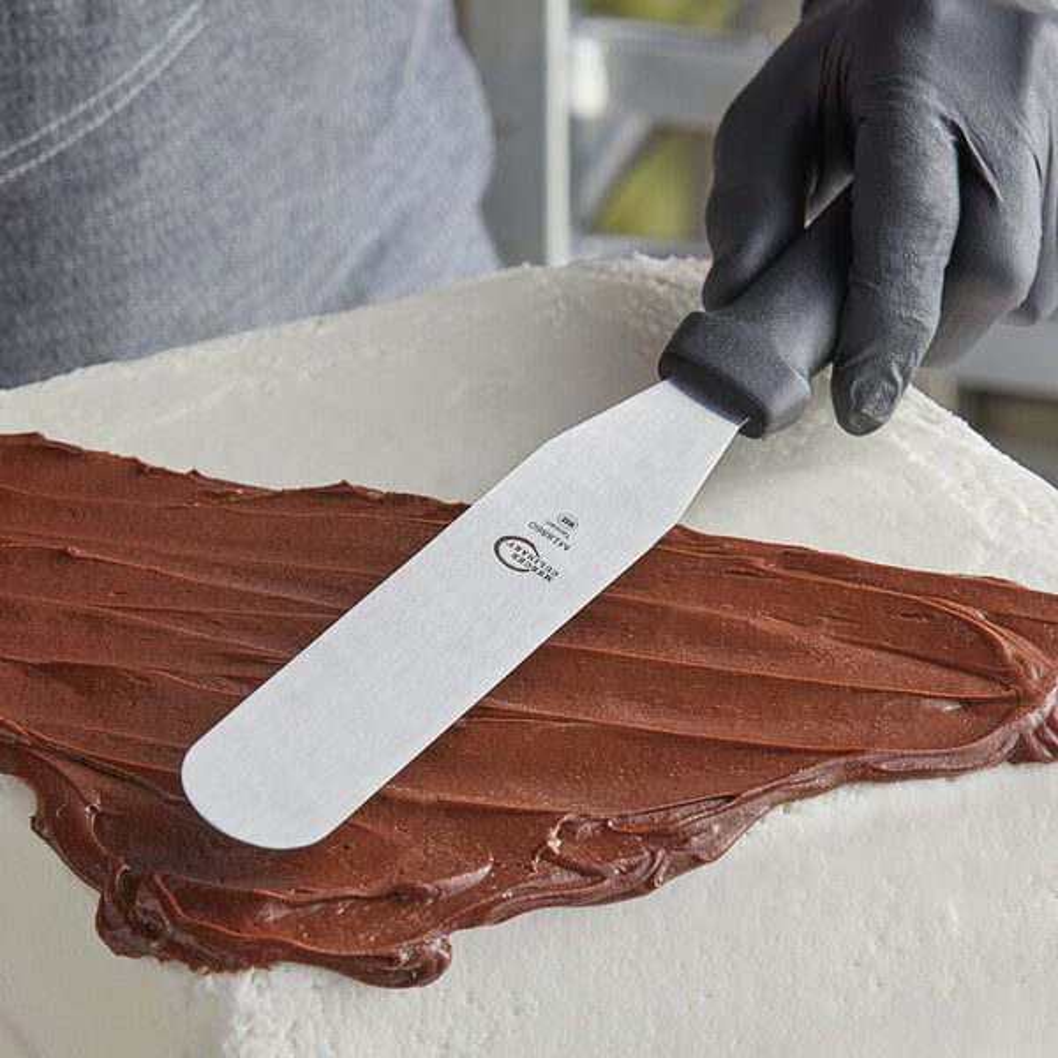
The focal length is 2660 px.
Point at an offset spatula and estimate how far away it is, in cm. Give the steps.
Position in the image: (517, 561)
Edges: (216, 826), (845, 265)
Size in the image = sqrt((845 - 216)^2 + (826 - 265)^2) = 843 px
Actual size: about 19.5 cm
Depth = focal length * actual size / size in the image = 2660 * 19.5 / 843 = 61.5 cm
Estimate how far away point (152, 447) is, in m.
0.695
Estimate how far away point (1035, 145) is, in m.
0.718
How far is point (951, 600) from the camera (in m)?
0.632
